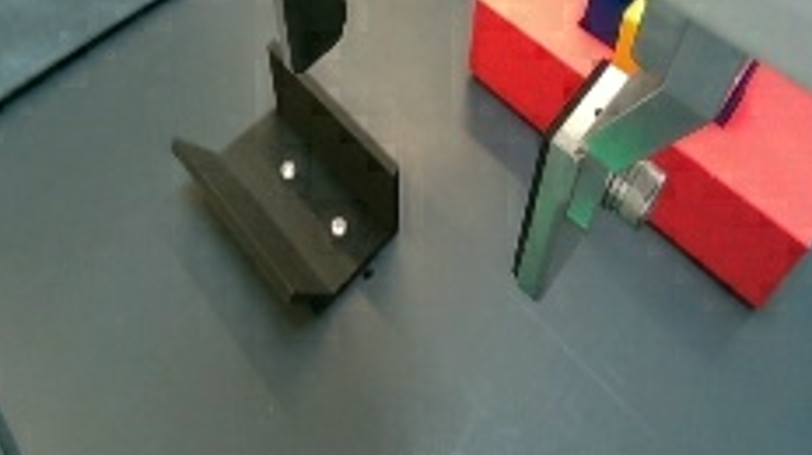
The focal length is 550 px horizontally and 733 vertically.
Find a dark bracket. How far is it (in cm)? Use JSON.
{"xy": [306, 194], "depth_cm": 36.5}
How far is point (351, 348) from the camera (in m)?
0.325
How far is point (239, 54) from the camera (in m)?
0.435
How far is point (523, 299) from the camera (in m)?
0.338
